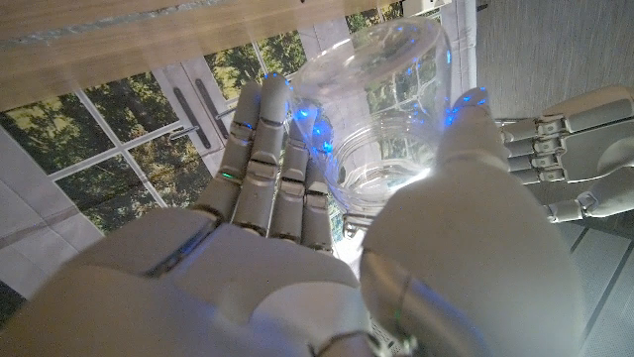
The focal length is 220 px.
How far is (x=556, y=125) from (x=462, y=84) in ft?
2.355

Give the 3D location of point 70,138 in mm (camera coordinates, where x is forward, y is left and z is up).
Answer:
(397, 447, 79)

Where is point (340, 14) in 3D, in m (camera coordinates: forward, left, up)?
(0.538, -0.047, 0.385)

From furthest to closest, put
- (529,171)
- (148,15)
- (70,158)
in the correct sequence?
(70,158)
(529,171)
(148,15)

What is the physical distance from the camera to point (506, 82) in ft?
5.240

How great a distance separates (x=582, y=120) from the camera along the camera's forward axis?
23.5cm

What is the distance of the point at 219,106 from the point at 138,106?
0.477 ft

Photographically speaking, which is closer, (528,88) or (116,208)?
(116,208)

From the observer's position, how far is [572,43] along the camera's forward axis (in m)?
1.223

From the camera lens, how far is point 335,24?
0.586 meters

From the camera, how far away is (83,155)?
410mm

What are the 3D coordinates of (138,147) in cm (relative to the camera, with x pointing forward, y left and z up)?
(44.5, 36.7, 7.2)

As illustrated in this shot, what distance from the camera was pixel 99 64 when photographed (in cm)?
30.1

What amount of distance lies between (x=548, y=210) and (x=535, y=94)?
5.755 ft

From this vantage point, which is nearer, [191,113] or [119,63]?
[119,63]

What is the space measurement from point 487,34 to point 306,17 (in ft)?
5.800

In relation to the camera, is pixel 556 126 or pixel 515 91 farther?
pixel 515 91

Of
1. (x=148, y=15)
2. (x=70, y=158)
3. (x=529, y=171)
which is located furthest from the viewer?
(x=70, y=158)

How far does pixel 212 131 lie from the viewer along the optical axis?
50.1 cm

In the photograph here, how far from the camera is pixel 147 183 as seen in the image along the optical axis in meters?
0.465

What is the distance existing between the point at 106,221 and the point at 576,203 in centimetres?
76.3

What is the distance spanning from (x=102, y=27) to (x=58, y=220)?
400 millimetres

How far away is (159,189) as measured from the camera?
0.479 meters
